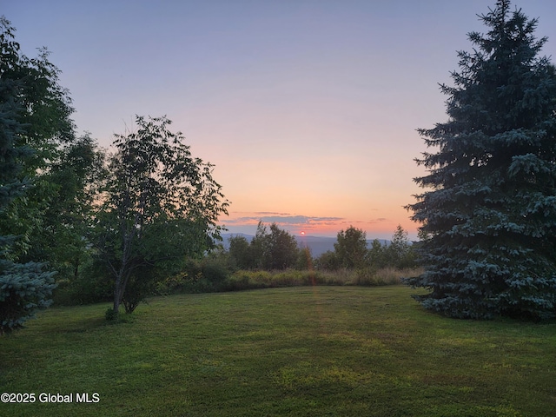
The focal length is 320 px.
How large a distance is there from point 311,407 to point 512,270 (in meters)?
7.45

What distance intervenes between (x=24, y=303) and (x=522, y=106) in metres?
11.6

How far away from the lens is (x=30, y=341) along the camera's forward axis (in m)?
7.11

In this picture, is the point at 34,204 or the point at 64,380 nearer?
the point at 64,380

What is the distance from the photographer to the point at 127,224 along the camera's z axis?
30.2 ft

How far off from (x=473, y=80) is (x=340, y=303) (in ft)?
28.5

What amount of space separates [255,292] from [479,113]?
493 inches

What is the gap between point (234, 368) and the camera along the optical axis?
16.6ft

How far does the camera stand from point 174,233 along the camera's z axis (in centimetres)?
892

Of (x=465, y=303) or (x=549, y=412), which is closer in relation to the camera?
(x=549, y=412)

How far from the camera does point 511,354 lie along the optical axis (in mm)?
5719

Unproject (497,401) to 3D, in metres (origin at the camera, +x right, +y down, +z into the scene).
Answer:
(2.64, 2.33, 3.87)

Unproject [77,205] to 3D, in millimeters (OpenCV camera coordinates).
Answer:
(-8219, -125, 13195)

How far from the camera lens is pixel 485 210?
9039 millimetres

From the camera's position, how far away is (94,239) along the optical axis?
8930 millimetres

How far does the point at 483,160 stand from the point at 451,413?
8935 millimetres

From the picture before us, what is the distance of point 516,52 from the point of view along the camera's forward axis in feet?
31.5

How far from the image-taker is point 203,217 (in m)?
9.31

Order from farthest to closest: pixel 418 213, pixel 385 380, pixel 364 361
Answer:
pixel 418 213, pixel 364 361, pixel 385 380

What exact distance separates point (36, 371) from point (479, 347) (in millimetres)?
7778

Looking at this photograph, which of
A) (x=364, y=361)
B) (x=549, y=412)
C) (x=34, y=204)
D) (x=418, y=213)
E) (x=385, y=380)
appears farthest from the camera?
(x=418, y=213)

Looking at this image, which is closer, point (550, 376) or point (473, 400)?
point (473, 400)

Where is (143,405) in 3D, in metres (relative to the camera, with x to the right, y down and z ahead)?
(-1.59, 2.34, 3.82)
